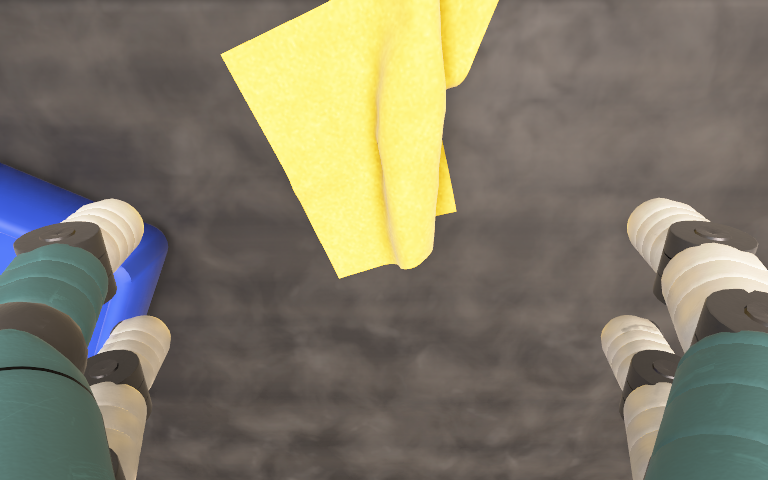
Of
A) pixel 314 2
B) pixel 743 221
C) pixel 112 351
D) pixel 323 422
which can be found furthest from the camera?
pixel 323 422

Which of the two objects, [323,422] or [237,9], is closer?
[237,9]

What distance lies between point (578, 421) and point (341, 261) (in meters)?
0.25

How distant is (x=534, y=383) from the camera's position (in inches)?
15.09

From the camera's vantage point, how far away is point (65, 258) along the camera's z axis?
9.3 cm

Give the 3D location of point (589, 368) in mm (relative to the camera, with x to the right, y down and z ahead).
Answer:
(164, 103, 376)

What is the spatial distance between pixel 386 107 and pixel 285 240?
11.9 centimetres

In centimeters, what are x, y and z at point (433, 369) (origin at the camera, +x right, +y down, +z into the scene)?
(4.0, 10.4, 37.8)

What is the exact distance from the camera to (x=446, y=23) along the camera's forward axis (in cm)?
27.1

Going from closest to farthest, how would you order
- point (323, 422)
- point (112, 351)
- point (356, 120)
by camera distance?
point (112, 351) → point (356, 120) → point (323, 422)

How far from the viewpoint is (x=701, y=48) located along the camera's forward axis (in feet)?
0.91

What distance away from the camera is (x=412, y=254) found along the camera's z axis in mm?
303

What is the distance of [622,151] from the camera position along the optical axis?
302 millimetres

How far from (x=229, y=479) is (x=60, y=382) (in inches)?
17.16

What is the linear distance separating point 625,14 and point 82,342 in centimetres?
30.4

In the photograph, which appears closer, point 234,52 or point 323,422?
point 234,52

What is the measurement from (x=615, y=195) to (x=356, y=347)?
217 millimetres

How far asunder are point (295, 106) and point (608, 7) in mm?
190

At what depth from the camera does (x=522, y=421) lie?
401 mm

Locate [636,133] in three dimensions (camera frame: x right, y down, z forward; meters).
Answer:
(0.159, -0.067, 0.297)

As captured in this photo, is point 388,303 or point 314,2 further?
point 388,303

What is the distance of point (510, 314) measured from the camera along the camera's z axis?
35.5 centimetres

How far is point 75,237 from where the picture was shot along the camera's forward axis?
101mm
